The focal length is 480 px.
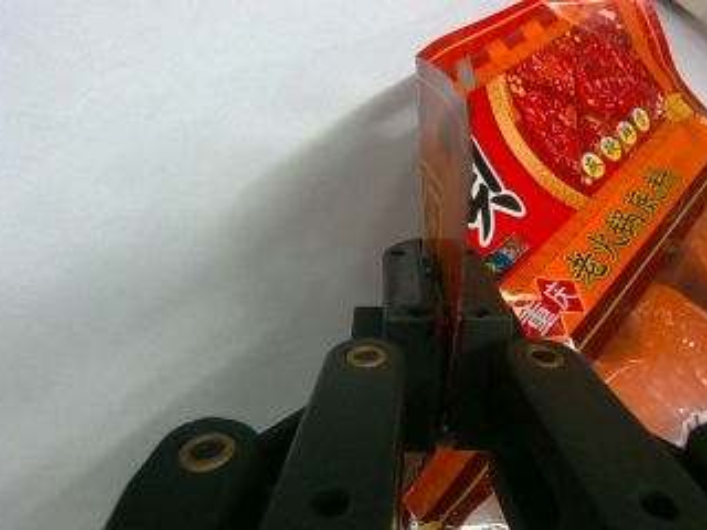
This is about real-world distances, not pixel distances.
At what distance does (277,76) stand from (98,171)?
0.059m

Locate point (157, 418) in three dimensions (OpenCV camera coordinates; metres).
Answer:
(-0.040, 0.032, 0.101)

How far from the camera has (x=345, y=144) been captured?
0.467 feet

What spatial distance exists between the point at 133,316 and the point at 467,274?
0.242 feet

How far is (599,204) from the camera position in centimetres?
13.2

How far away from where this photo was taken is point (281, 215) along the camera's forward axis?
12.8 cm

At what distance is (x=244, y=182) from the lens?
13.0cm

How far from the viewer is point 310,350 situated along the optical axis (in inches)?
4.46

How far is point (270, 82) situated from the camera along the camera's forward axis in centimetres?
14.8

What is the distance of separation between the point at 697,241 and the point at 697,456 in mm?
93

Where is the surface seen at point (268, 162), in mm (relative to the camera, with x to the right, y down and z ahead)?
(-23, -28, 135)

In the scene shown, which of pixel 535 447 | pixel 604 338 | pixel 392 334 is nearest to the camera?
pixel 535 447

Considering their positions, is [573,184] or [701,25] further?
[701,25]

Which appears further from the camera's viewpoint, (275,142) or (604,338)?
(275,142)

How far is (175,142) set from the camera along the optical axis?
132 mm

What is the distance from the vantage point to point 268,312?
0.379 ft

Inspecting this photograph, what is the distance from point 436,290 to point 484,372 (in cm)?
1.8
